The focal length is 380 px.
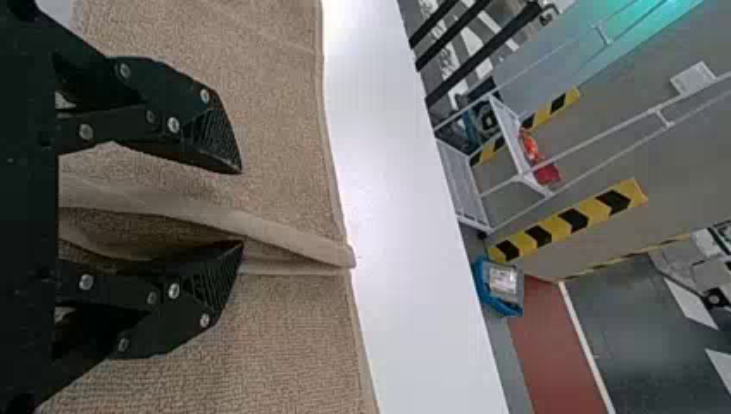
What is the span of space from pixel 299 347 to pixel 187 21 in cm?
22.3

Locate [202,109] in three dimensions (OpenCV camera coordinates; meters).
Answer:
(-0.072, -0.041, 0.160)

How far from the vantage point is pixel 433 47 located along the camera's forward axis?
7.128 ft

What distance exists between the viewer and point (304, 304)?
21.8 centimetres

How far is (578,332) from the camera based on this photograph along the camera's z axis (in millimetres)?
2454

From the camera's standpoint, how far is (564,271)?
7.748ft

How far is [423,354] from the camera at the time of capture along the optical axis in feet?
0.908

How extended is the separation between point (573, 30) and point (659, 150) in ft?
3.014

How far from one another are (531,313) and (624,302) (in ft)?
6.424

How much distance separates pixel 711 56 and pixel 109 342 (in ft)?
7.145

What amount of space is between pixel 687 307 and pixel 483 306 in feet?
16.860

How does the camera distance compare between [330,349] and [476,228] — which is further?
[476,228]

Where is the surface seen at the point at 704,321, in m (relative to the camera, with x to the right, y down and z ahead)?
(4.894, 1.709, 5.457)

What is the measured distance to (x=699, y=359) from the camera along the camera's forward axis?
4.228 m

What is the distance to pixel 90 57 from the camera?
11.8 cm

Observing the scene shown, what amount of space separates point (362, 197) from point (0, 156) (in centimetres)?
24.1

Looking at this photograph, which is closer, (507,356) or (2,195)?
(2,195)

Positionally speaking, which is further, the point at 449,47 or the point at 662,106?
the point at 449,47

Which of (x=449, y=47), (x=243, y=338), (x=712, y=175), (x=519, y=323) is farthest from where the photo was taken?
(x=449, y=47)

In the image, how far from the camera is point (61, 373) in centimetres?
10.2

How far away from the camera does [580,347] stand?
235.2cm

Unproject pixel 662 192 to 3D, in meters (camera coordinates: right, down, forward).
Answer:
(1.275, -0.057, 1.620)

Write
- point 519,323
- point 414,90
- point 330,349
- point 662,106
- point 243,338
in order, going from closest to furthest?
point 243,338, point 330,349, point 414,90, point 662,106, point 519,323
